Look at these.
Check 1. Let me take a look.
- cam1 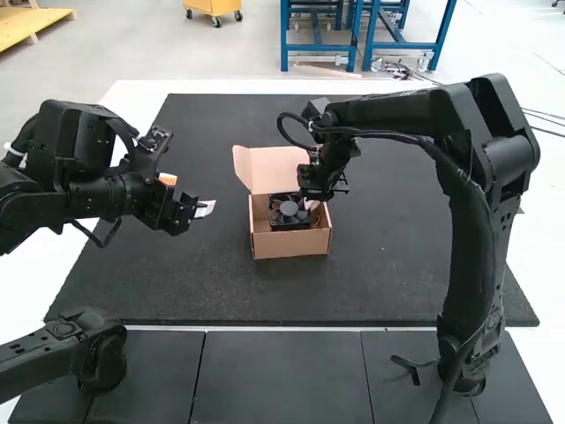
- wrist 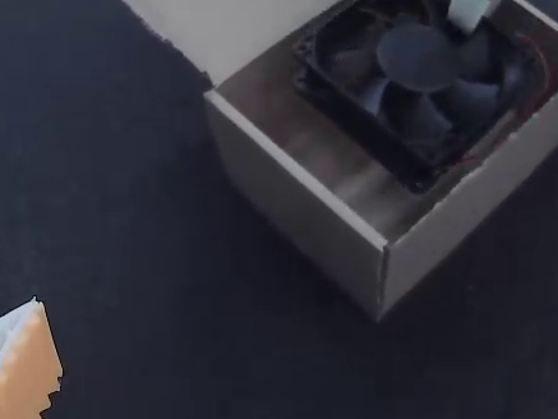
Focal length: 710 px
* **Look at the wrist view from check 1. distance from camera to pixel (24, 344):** 11.9 cm.
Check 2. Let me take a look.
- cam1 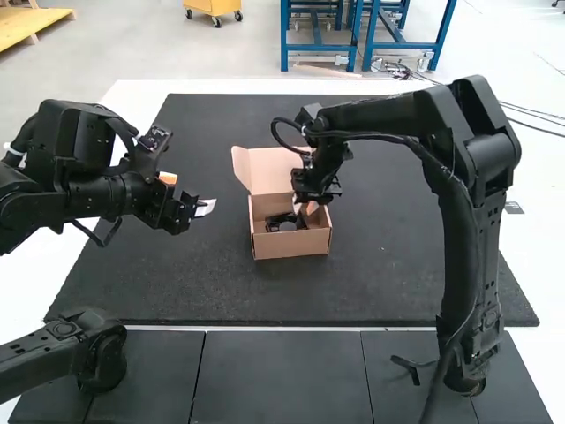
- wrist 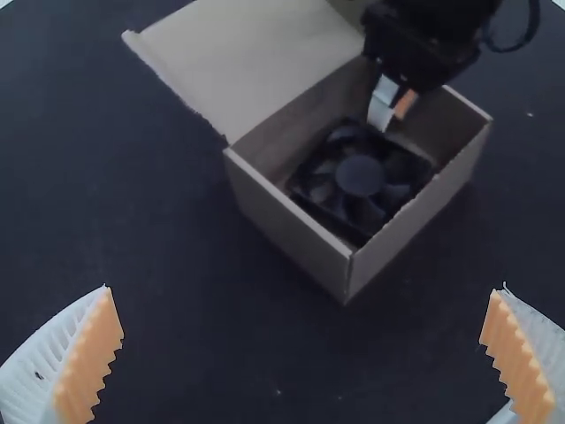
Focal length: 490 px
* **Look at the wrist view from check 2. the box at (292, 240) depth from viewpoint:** 36.9 cm.
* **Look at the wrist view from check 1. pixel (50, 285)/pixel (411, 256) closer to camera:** Pixel (411, 256).
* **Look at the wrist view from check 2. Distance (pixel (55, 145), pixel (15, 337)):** 22.4 cm.
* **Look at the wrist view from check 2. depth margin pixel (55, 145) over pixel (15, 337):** 11.3 cm.
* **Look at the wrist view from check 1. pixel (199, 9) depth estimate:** 35.8 cm.
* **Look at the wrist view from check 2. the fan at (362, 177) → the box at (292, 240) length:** 8.5 cm.
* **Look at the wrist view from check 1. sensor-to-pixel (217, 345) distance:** 38.1 cm.
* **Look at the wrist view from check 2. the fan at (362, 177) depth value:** 40.3 cm.
